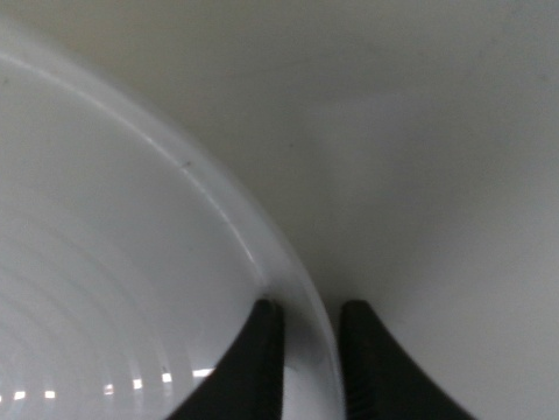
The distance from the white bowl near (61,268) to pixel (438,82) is 0.08 m.
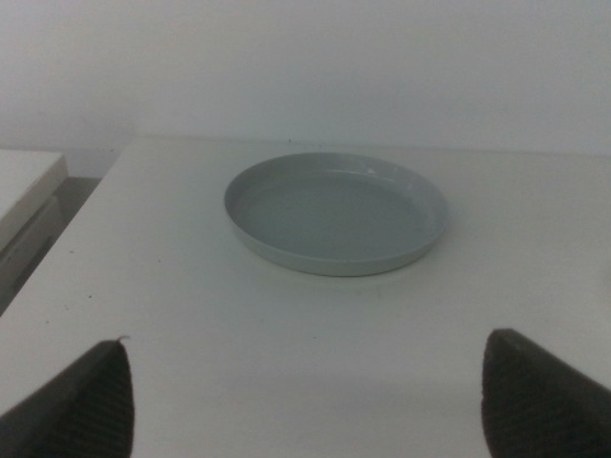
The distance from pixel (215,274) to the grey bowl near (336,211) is 0.13 m.
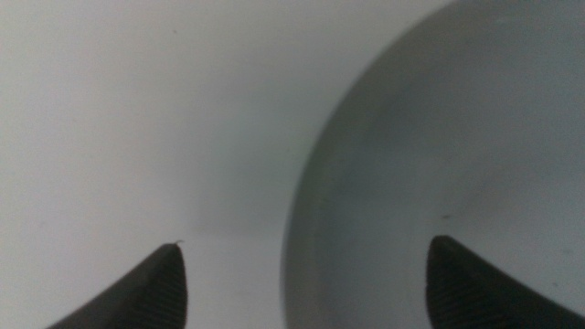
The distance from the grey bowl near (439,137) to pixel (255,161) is 0.06 m.
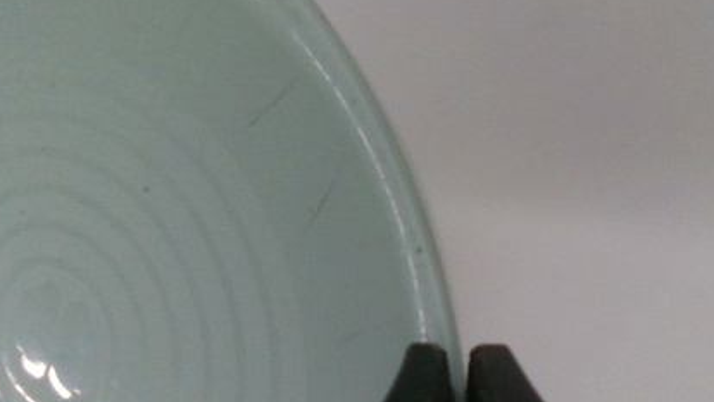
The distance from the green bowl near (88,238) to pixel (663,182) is 0.17 m.
